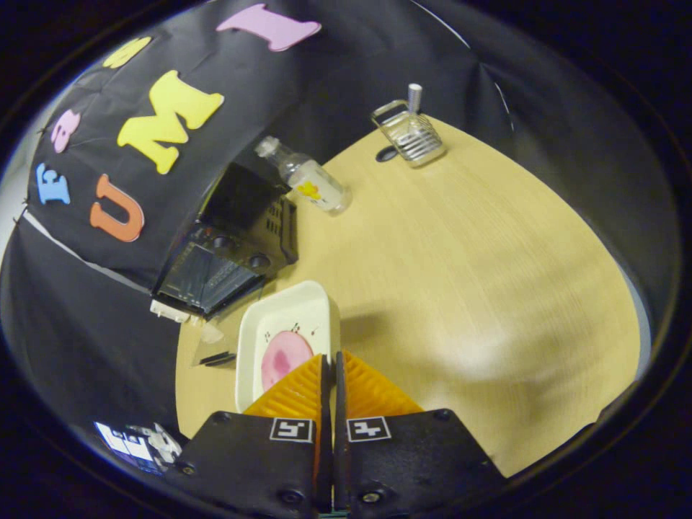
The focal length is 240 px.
point column 281, row 150 range from camera: 31.6 cm
point column 158, row 140 range from camera: 43.1 cm
point column 224, row 279 range from camera: 49.9 cm
point column 343, row 396 range from camera: 9.1 cm
point column 371, row 396 range from camera: 9.1 cm
point column 425, row 331 range from camera: 22.3 cm
point column 186, row 237 distance from lens: 29.9 cm
